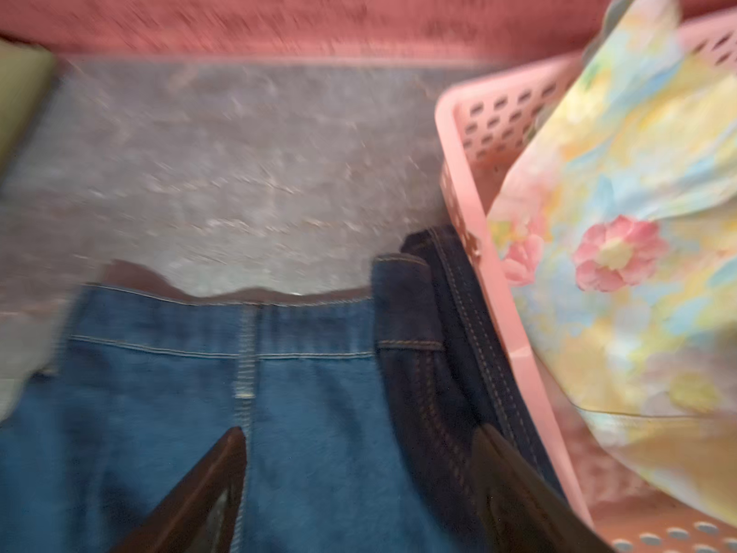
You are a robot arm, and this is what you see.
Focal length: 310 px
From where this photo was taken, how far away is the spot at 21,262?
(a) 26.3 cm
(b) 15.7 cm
a

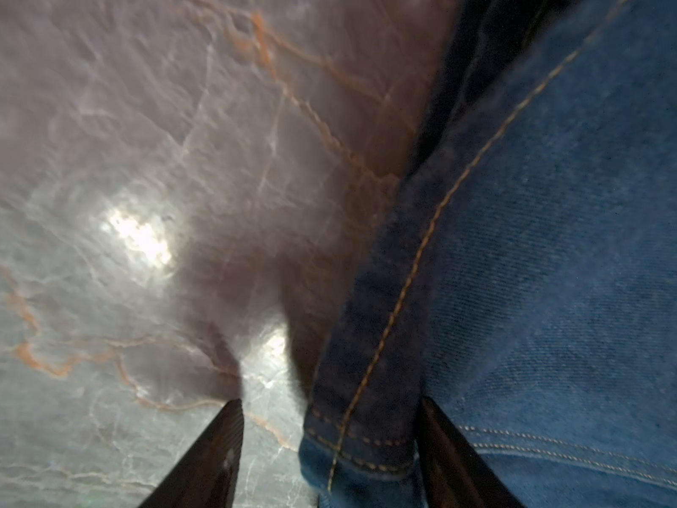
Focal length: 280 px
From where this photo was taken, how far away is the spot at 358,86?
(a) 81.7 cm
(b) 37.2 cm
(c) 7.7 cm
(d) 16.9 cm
c

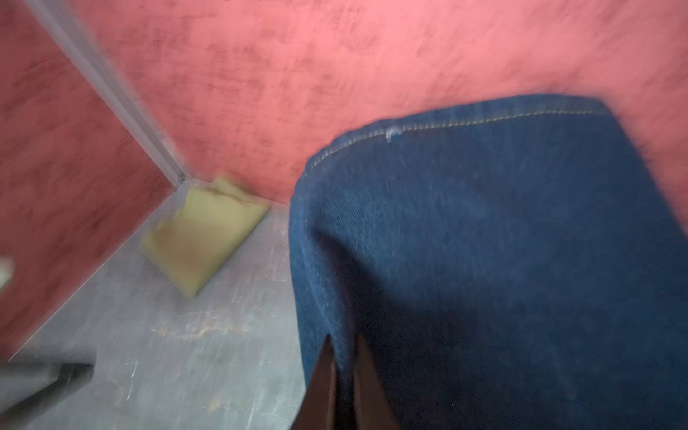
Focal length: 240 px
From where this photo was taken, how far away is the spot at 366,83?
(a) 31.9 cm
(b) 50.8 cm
a

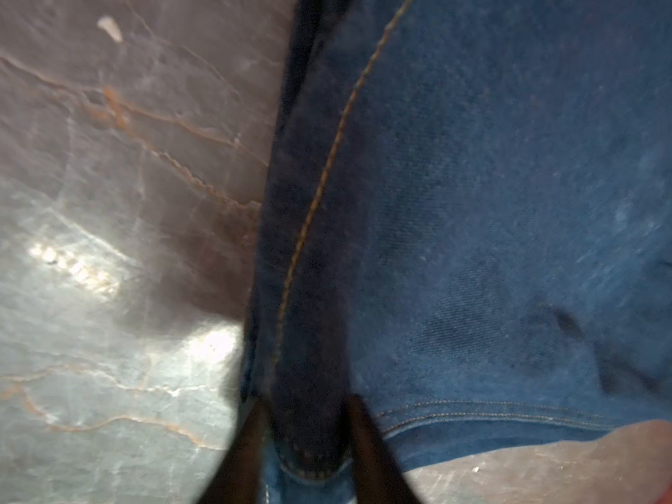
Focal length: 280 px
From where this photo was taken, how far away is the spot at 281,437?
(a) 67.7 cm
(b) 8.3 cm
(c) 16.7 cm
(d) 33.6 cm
b

